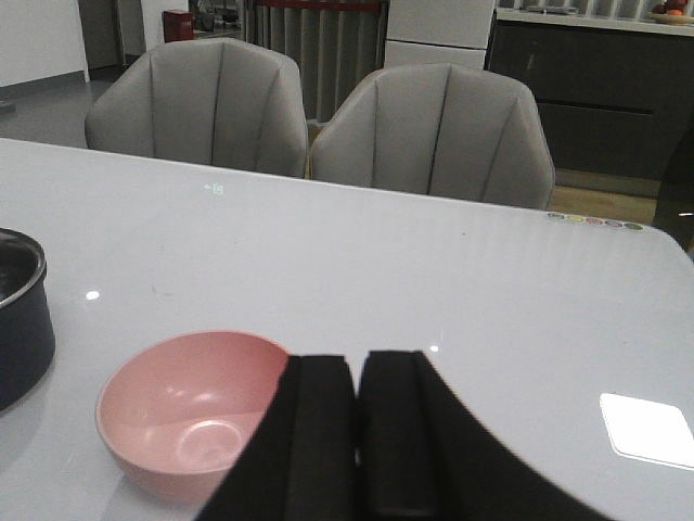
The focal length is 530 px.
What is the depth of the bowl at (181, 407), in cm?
38.3
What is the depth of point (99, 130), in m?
1.135
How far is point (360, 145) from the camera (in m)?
1.123
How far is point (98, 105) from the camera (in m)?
1.137
